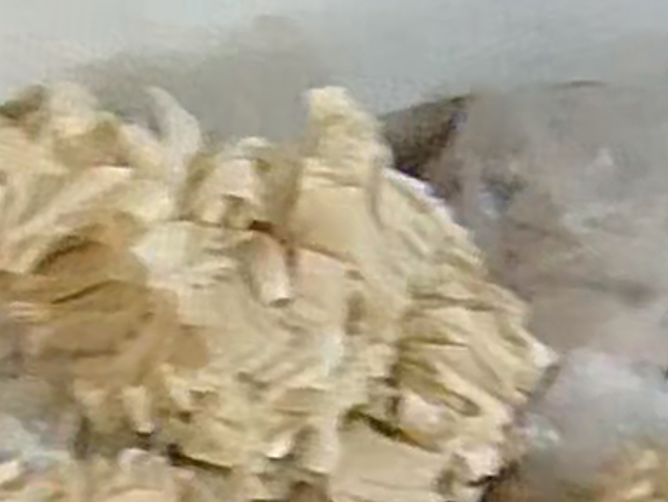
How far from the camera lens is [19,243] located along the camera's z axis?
700 mm

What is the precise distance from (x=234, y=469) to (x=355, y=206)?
159mm

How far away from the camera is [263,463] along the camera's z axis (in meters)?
0.695

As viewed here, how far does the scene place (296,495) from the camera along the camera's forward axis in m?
0.742

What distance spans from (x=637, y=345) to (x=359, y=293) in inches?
7.30

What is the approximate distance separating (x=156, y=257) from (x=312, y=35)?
0.752 ft

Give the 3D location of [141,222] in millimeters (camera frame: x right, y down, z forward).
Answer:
(-101, -15, 664)

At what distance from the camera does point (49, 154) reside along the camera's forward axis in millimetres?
724

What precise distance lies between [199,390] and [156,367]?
0.026 meters

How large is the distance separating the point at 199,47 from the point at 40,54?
97 millimetres

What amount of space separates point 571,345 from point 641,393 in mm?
65

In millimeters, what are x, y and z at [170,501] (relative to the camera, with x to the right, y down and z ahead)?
(-86, 131, 667)

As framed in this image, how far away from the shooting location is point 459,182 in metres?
0.833

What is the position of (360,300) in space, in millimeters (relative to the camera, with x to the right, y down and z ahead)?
(14, 26, 673)

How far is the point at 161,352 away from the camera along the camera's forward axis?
67.6 centimetres

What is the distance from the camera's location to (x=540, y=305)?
2.580ft

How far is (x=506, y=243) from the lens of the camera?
2.640 feet

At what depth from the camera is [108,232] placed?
0.698 meters
